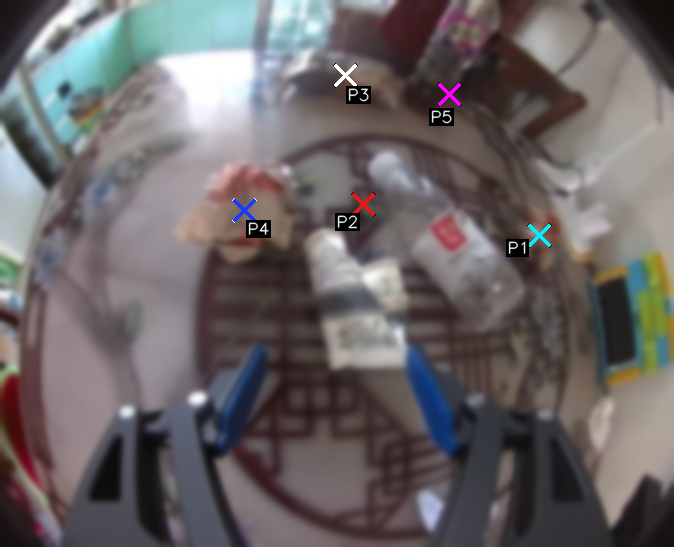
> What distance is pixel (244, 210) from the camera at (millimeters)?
The camera is 133 mm from pixel (244, 210).
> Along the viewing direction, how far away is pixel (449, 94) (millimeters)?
About 271 mm.
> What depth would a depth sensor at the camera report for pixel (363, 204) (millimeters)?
I'd estimate 223 mm.
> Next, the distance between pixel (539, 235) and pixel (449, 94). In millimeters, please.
roughly 230 mm
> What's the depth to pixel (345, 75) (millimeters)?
Maybe 245 mm.
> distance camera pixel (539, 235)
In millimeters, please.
I'd estimate 237 mm.
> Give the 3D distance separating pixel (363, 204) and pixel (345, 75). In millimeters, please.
Best guess: 189 mm.
